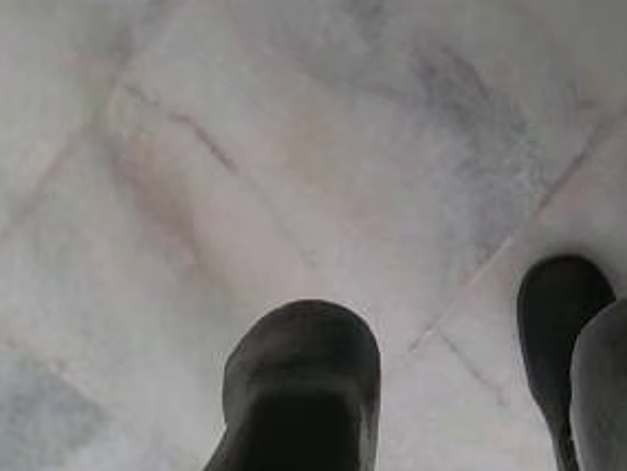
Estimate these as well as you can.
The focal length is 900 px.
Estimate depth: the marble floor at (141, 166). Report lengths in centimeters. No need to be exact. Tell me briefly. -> Its depth is about 62 centimetres.
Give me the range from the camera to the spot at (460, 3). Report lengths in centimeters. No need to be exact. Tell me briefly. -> 58 centimetres.
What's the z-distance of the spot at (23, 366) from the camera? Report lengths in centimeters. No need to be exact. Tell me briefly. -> The camera is 64 centimetres from the spot at (23, 366).
